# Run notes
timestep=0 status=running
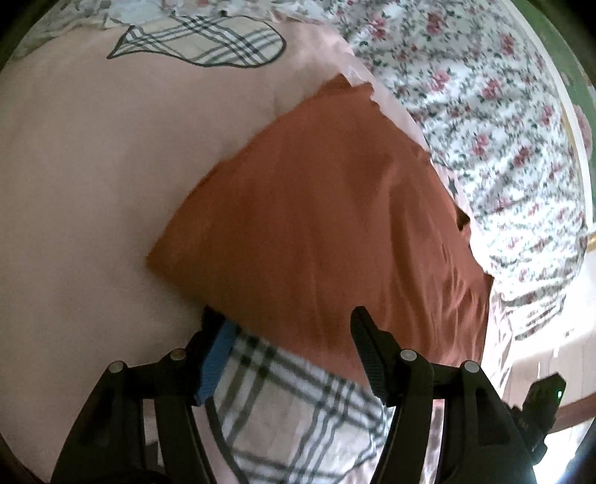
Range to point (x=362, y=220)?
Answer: 173 mm
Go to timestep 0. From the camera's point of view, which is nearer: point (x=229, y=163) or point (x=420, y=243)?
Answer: point (x=229, y=163)
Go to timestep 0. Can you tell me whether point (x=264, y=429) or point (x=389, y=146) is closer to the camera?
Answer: point (x=264, y=429)
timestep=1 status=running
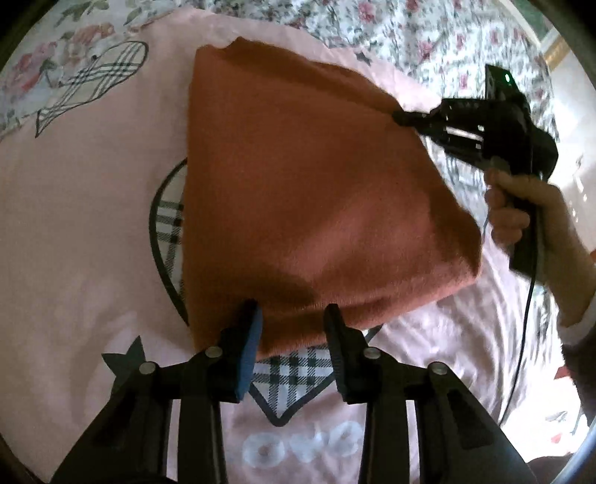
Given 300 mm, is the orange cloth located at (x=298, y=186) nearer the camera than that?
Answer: yes
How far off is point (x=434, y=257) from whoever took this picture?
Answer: 168 mm
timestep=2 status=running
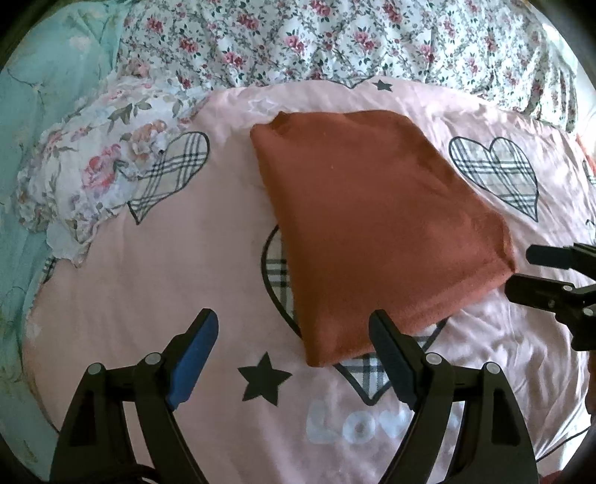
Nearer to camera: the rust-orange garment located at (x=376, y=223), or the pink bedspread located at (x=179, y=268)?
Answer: the rust-orange garment
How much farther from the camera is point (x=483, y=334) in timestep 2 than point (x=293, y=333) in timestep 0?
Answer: 36 mm
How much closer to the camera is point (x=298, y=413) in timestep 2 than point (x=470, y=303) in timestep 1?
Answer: 61 mm
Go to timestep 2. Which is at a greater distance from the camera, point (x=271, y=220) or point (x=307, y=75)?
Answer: point (x=307, y=75)
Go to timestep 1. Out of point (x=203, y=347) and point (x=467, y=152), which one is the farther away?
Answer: point (x=467, y=152)
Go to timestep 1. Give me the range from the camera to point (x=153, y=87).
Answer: 171 mm
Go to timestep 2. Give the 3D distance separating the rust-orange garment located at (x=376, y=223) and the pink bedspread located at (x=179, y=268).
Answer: 215 mm
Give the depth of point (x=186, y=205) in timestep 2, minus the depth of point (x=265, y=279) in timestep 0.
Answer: 171 mm
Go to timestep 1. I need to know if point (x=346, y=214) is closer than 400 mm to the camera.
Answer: yes
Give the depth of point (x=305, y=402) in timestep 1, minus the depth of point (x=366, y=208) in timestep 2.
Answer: -76 mm
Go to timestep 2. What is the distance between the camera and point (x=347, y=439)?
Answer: 134 mm
